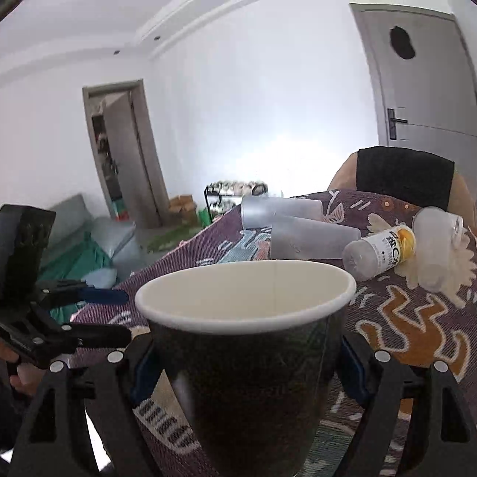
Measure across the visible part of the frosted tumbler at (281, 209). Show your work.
True size: about 19.0 cm
Edge pixels: (241, 212), (322, 206)
Apparent size = sqrt((322 - 241)^2 + (212 - 206)^2) = 81 px
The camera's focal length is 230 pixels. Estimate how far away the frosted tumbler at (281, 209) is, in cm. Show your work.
Distance = focal length * true size / apparent size = 230 * 19.0 / 81 = 54.0 cm
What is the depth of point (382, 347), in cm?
20.6
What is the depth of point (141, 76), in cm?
194.1
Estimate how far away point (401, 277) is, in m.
0.29
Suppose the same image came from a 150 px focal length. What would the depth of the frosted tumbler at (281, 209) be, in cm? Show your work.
Distance = focal length * true size / apparent size = 150 * 19.0 / 81 = 35.2 cm
